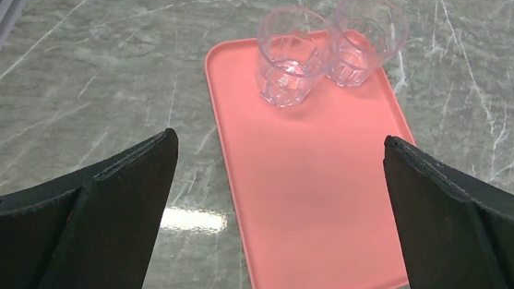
**Question:** my fingertips and the pink tray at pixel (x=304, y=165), less than 550 millimeters apart? (yes/no)
**Answer:** yes

